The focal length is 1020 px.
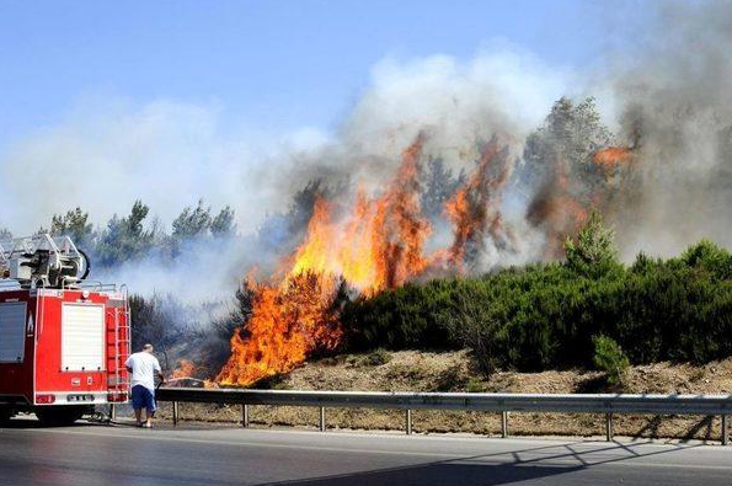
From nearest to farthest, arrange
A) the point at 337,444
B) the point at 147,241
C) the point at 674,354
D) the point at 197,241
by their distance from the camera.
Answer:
the point at 337,444, the point at 674,354, the point at 197,241, the point at 147,241

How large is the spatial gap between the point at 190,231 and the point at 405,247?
26.3 metres

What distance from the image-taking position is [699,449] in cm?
1426

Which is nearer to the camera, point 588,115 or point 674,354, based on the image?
point 674,354

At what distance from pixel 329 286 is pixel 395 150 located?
878 centimetres

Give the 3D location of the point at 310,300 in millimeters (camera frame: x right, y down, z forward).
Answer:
(-1439, 1503, 26573)

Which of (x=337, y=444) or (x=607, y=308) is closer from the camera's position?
(x=337, y=444)

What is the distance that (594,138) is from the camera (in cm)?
4487

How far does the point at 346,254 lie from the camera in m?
29.3

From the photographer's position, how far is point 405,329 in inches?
993

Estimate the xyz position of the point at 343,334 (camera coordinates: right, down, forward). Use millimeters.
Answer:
(-571, 2348, 26372)

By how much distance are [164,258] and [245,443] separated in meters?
20.7

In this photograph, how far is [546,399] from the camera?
53.0 ft

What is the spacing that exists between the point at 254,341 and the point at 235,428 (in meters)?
6.94

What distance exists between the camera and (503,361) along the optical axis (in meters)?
22.2

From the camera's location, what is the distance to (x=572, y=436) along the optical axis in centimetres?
1687

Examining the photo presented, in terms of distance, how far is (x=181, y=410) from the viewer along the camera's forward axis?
74.2 ft

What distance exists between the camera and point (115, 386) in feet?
66.8

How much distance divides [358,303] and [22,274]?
9181mm

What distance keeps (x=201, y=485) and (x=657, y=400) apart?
7.40 metres

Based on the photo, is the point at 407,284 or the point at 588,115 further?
the point at 588,115

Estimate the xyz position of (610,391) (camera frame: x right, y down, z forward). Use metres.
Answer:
(4.68, 2.85, 19.55)

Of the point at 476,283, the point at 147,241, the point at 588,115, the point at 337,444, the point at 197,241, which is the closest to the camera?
the point at 337,444
